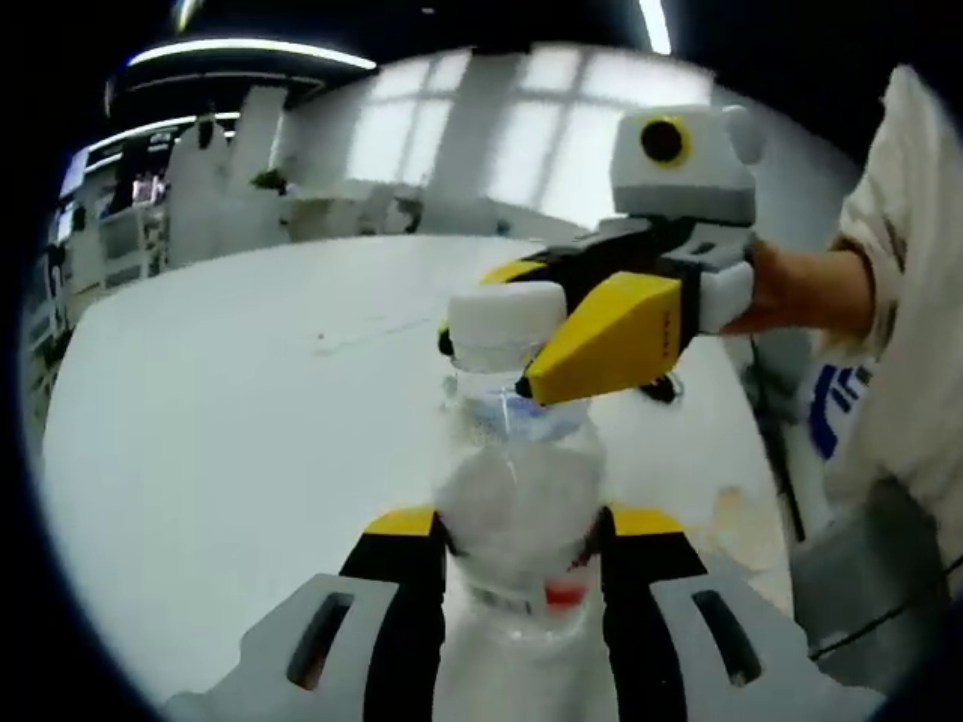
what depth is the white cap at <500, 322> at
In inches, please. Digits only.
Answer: 3.1
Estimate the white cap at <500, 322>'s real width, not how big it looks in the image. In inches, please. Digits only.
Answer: 1.1
